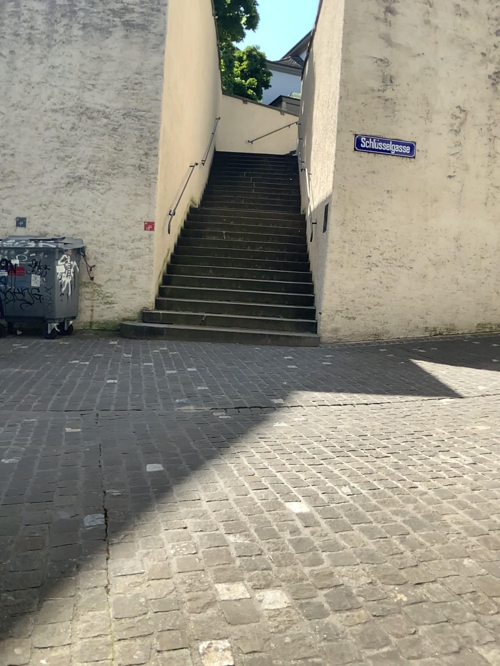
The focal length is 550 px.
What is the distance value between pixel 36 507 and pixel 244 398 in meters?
2.43

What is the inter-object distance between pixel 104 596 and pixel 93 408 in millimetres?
2447

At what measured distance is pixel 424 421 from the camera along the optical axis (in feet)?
12.7

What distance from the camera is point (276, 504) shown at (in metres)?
2.40

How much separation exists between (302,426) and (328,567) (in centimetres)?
181

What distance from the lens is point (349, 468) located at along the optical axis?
114 inches

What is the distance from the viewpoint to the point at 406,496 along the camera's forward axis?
2.54m

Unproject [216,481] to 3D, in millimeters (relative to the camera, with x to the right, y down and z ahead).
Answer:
(-167, 718, 2641)

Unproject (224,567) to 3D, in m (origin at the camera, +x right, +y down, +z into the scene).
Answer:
(-0.09, 0.80, 1.87)

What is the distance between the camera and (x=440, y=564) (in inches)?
77.7

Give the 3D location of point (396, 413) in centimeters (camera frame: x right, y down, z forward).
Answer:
(107, 61, 411)

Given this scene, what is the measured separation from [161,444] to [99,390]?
1601mm

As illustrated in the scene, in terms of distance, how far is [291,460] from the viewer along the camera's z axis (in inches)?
118

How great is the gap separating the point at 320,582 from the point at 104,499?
1018 millimetres

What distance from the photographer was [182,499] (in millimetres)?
2402

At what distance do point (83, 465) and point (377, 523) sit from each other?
146 cm

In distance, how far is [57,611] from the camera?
1591 mm

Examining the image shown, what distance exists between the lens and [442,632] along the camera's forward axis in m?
1.61
